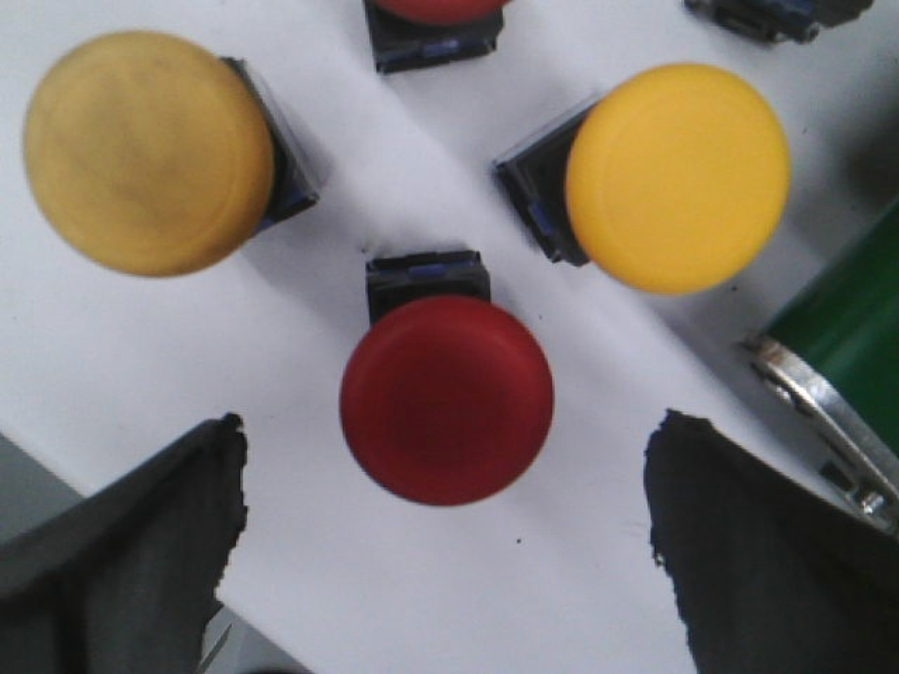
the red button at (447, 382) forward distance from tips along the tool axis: 1.1 cm
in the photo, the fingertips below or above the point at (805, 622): above
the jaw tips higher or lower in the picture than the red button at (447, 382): lower
